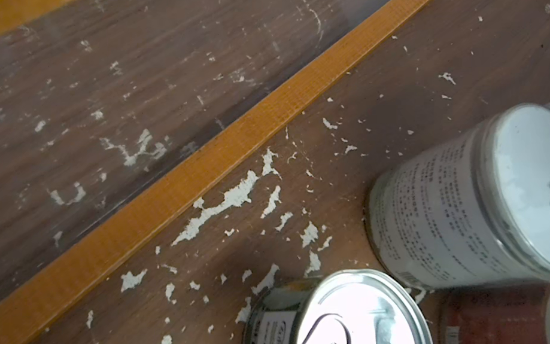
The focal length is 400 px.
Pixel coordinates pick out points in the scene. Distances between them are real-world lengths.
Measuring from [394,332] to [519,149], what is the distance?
0.105 metres

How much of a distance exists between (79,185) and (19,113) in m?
0.049

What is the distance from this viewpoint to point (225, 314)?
224 millimetres

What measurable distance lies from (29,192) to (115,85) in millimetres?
76

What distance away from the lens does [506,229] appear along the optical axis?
0.674 ft

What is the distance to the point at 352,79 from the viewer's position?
0.319m

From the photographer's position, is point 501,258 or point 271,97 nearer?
point 501,258

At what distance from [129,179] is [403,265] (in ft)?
0.578

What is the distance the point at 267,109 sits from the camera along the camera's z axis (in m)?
0.252

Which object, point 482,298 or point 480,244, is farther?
point 482,298

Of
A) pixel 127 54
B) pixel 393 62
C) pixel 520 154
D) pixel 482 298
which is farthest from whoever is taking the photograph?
pixel 393 62

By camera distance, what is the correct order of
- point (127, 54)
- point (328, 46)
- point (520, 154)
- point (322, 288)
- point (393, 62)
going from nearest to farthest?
point (322, 288), point (520, 154), point (127, 54), point (328, 46), point (393, 62)

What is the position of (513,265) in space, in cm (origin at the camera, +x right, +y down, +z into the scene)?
(11.6, 4.3, 21.5)

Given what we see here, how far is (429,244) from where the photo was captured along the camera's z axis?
0.803ft

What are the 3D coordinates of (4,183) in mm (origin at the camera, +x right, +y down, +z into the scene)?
(-138, 5, 190)

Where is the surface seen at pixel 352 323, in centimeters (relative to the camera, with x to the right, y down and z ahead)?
(3.4, 6.5, 19.0)

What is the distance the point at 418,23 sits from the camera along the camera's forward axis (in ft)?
1.220

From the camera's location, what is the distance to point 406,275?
0.894 ft

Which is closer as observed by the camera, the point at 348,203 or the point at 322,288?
the point at 322,288

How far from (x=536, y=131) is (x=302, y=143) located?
0.128 meters

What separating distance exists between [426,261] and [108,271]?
0.593 feet

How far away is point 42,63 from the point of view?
0.706ft

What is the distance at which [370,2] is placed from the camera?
34.7cm
